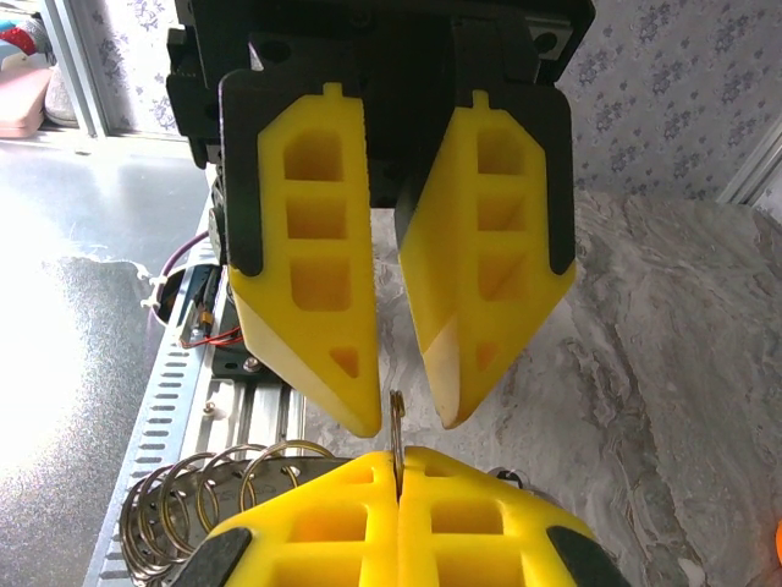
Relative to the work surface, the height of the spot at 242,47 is thirty-two centimetres.
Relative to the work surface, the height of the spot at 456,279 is thirty centimetres.
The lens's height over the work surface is thirty-six centimetres.
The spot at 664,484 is zero centimetres above the work surface.
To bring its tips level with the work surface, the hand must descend twenty-seven centimetres.
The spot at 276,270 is thirty centimetres above the work surface.
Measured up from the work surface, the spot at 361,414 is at twenty-eight centimetres.
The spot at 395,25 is thirty-three centimetres above the work surface.
